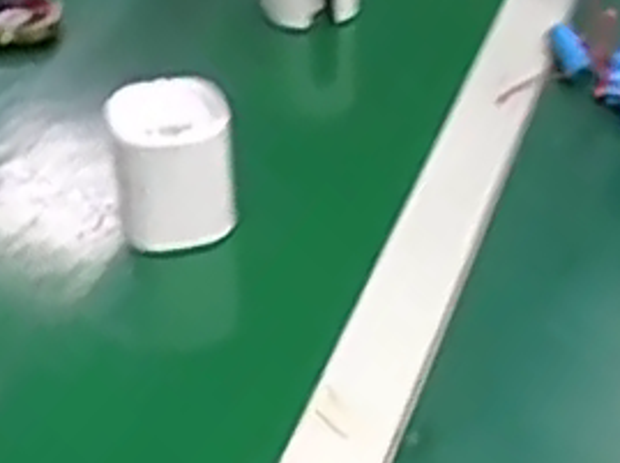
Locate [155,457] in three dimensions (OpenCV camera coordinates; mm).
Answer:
(-82, 121, 691)

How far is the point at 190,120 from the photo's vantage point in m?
0.630

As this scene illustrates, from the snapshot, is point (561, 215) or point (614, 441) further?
point (561, 215)

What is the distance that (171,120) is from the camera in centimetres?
63.0

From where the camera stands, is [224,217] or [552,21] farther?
[552,21]

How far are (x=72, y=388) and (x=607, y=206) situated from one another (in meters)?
0.297

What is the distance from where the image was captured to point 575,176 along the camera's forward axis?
68.1 centimetres

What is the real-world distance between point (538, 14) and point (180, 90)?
0.294 metres

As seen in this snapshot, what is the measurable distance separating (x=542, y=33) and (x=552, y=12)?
0.094ft

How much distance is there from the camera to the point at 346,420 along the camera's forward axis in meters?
0.538

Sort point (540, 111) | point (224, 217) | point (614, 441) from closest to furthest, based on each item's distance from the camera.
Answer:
point (614, 441) < point (224, 217) < point (540, 111)

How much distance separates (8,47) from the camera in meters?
0.835

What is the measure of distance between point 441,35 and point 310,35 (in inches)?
14.08

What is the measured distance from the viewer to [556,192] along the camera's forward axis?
26.23 inches

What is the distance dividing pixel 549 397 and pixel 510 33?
332 millimetres

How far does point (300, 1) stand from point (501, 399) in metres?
0.350

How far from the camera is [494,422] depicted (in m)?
0.551

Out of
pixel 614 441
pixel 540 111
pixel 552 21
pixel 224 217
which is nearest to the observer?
pixel 614 441

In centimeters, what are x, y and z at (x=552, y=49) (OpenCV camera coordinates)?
(14.9, -11.2, 79.3)

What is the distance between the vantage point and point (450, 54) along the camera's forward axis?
115.8 cm

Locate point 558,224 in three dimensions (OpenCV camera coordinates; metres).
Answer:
(0.125, -0.004, 0.646)

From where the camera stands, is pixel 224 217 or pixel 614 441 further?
pixel 224 217

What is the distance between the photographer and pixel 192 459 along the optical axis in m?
0.699
